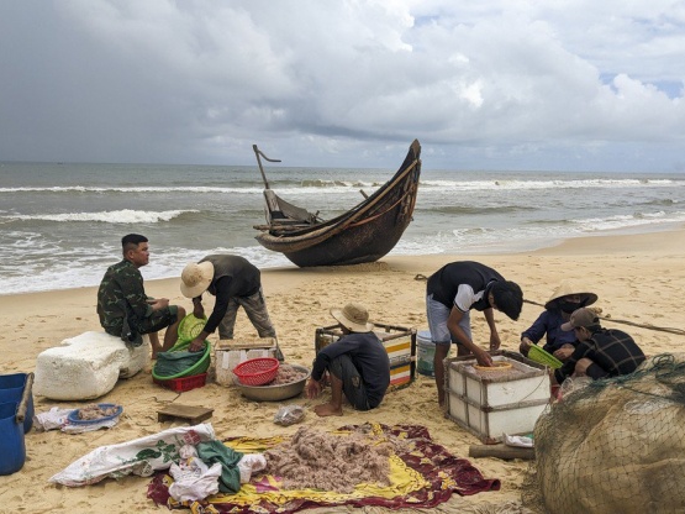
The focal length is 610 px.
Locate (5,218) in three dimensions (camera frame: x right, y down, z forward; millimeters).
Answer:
(-11221, -1296, 21002)

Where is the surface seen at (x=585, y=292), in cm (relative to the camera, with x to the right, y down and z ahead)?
(206, 30, 511)

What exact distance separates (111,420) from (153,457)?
1008 mm

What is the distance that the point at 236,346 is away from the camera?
5.52m

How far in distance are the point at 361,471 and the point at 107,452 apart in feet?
5.12

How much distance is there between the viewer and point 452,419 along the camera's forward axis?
470 cm

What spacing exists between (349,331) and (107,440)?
1952 millimetres

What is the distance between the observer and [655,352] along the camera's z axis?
6.23 m

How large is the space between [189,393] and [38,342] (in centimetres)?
274

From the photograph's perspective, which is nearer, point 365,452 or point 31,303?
point 365,452

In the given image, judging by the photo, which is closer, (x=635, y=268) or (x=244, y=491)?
(x=244, y=491)

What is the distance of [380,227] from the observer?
11978 mm

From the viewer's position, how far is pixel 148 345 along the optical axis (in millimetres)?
5922

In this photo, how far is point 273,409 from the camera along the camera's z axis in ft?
16.5

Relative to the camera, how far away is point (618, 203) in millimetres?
33152

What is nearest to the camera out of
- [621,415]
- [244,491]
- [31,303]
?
[621,415]

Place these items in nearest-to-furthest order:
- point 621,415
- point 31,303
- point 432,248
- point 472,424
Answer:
point 621,415
point 472,424
point 31,303
point 432,248

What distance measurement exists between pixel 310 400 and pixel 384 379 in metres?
0.73

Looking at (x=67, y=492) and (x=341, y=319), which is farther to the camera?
(x=341, y=319)

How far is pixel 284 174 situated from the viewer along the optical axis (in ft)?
235

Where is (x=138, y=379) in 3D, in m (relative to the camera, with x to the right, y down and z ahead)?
(-1.87, 1.13, 5.75)

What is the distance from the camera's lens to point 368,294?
9530 mm

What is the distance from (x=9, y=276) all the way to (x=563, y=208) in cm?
2458
